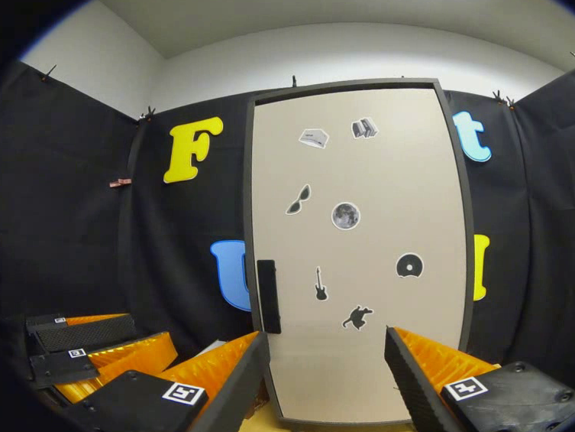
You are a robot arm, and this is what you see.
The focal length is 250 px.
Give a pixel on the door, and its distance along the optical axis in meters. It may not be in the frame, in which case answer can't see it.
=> <357, 246>, 0.37 m
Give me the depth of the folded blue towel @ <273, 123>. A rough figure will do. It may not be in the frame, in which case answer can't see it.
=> can't see it
